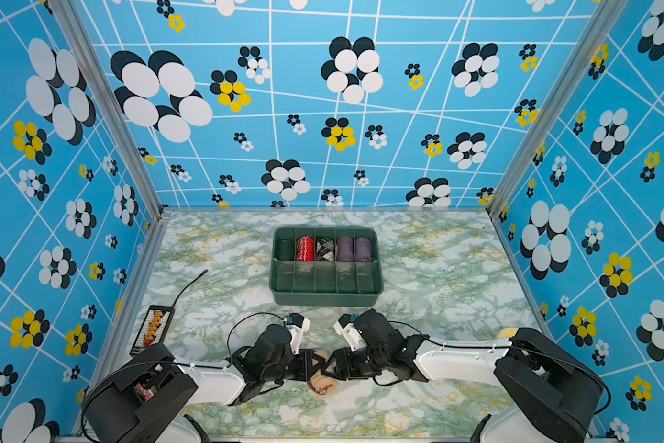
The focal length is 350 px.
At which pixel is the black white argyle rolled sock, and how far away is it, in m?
(325, 246), 1.044 m
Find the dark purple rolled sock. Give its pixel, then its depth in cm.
(363, 245), 104.6 cm
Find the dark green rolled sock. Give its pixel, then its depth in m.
(285, 248), 1.050 m
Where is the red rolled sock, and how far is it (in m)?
(305, 245), 1.048 m
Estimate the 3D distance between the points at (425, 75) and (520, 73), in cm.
23.6
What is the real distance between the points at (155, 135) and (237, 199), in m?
0.323
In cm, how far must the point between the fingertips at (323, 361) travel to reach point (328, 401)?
8.9
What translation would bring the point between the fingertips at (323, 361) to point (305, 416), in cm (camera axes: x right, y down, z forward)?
-4.4, 10.9, -4.9
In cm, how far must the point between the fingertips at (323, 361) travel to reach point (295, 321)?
13.5
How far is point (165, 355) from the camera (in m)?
0.495
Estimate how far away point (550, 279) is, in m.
0.984
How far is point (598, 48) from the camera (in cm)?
81.8
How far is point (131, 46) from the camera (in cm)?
85.7
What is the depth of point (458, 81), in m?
0.926
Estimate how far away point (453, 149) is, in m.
1.087
